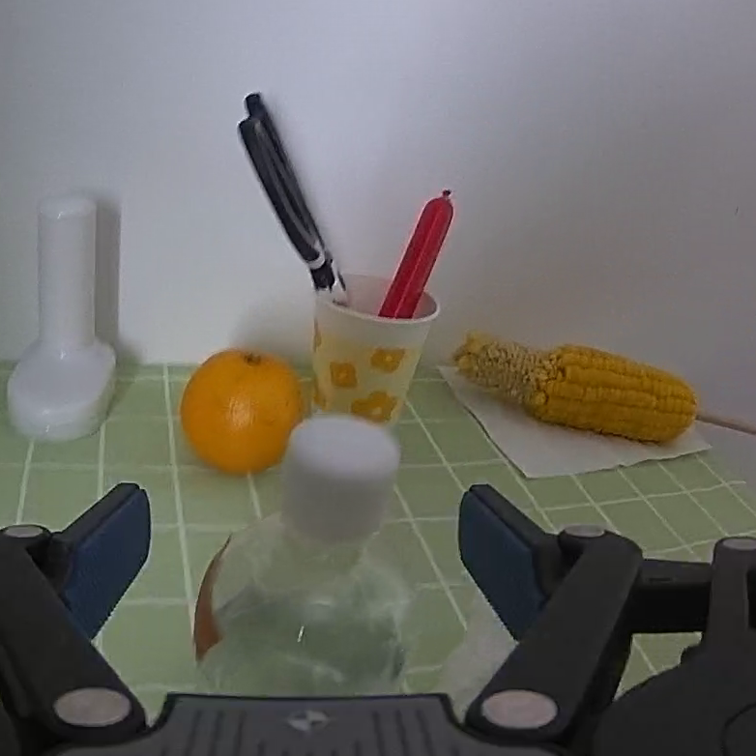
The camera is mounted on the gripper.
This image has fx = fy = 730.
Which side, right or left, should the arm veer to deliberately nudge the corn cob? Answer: Right.
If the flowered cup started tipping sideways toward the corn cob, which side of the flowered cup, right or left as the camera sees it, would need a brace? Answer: Right.
